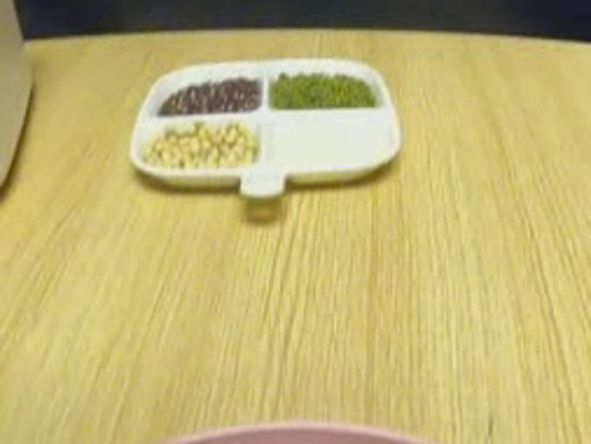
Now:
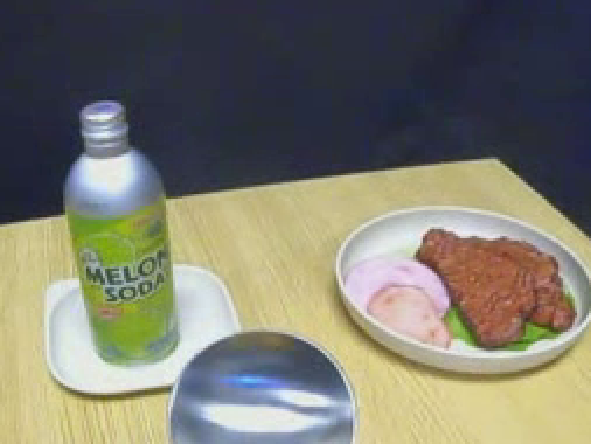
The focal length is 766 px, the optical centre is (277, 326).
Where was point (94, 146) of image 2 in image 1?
out of view
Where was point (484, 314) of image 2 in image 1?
out of view
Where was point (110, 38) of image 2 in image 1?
out of view
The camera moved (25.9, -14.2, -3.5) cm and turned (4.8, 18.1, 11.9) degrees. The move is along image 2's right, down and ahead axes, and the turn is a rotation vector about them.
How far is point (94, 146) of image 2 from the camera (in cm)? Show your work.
Match in image 1: out of view, so can't triangulate
Estimated depth ≈ 43.1 cm
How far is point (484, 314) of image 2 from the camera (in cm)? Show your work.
Match in image 1: out of view, so can't triangulate
Estimated depth ≈ 53.2 cm
